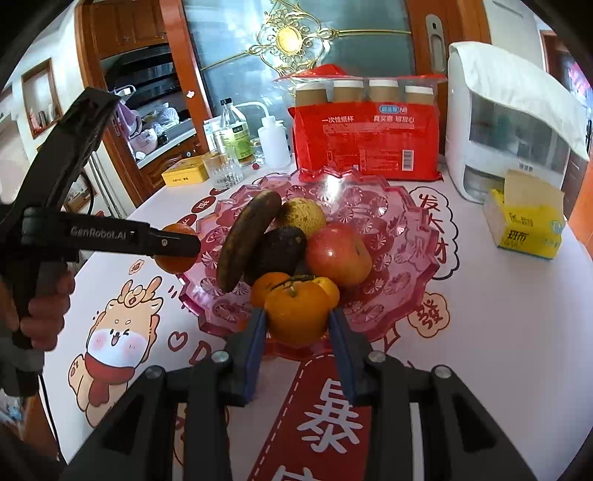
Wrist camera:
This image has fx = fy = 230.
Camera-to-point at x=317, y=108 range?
About 33.2 centimetres
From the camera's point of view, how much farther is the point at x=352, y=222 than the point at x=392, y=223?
About 4.6 centimetres
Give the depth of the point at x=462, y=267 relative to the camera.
About 23.4 centimetres
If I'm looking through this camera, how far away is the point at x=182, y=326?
About 24.6 centimetres
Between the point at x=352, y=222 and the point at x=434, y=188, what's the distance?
About 21.5 centimetres
